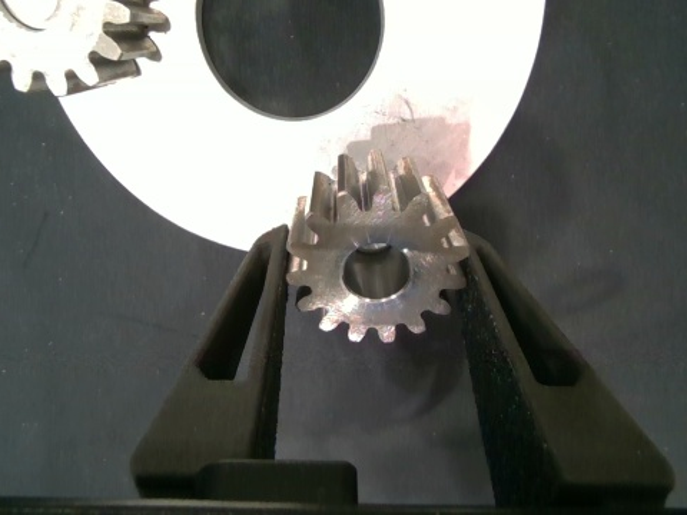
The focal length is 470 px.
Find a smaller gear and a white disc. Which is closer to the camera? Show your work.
Smaller gear: pixel (374, 272), depth ≈ 11.2 cm
White disc: pixel (445, 86), depth ≈ 13.7 cm
Depths: 11.2 < 13.7
Closer to the camera: smaller gear
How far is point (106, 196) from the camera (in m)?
0.15
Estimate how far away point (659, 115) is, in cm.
14.7
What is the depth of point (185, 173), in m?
0.14
